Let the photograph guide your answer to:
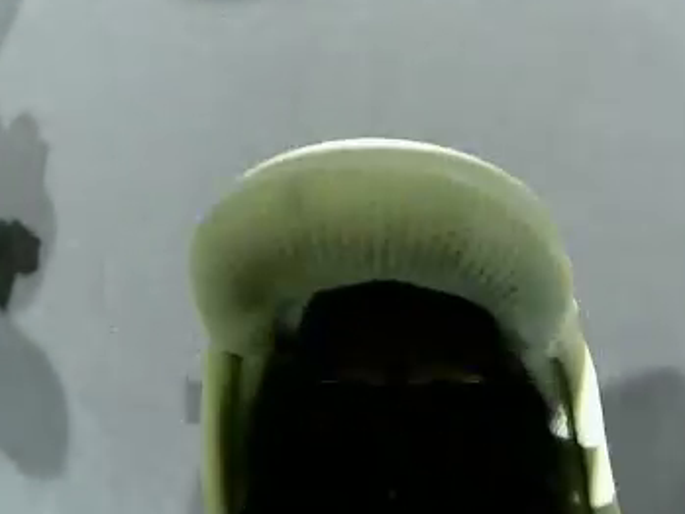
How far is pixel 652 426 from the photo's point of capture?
13.0cm

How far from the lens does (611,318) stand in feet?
0.466

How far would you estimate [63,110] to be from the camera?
182 mm

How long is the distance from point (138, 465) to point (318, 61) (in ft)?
0.641

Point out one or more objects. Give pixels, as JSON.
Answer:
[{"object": "shoe", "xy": [373, 210]}]

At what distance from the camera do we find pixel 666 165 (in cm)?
15.3

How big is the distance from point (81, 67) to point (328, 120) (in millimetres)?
157

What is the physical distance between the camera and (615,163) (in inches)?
6.10

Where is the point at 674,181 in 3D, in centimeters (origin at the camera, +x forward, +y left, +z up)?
(15.1, -15.8, 3.1)

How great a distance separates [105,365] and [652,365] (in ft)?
0.753

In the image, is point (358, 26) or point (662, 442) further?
point (358, 26)

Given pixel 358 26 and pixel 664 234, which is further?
pixel 358 26

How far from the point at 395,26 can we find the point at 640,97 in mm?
134

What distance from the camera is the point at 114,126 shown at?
0.177 metres

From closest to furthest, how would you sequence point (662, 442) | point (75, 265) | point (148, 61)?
point (662, 442)
point (75, 265)
point (148, 61)

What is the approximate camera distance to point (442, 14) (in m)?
0.178

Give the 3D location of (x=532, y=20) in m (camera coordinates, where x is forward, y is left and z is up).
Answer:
(0.174, -0.096, 0.122)

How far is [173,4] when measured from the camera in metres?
0.192
